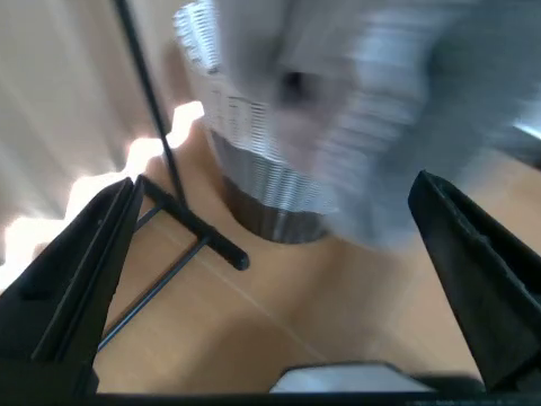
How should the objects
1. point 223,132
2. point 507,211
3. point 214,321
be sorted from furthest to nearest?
point 507,211
point 214,321
point 223,132

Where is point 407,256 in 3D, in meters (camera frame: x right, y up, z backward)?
(0.328, -0.129, -0.914)

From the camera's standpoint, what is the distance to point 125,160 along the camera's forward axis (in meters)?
0.965

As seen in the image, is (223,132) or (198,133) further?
(198,133)

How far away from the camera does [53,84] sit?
69.8 centimetres

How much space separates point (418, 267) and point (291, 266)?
0.306m

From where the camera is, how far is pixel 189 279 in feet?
2.768

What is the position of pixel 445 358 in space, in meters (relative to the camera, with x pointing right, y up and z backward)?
(0.368, -0.328, -0.800)

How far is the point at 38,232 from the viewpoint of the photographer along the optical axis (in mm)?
864

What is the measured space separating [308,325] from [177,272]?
0.318 metres

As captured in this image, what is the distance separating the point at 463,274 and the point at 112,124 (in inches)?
35.63

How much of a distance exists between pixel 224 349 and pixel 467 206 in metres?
0.748

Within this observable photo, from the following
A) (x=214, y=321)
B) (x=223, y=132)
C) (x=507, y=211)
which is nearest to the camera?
(x=223, y=132)

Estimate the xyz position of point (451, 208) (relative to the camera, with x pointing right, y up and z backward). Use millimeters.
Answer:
(51, -1, -108)

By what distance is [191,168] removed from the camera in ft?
3.286

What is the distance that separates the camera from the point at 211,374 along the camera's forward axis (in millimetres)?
745

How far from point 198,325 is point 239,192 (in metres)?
0.303

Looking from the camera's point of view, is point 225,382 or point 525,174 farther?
point 525,174

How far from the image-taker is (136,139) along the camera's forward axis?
3.130 ft

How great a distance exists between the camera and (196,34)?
69.7cm

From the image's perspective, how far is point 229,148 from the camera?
0.675 m

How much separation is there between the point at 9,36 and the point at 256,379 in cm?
77.8
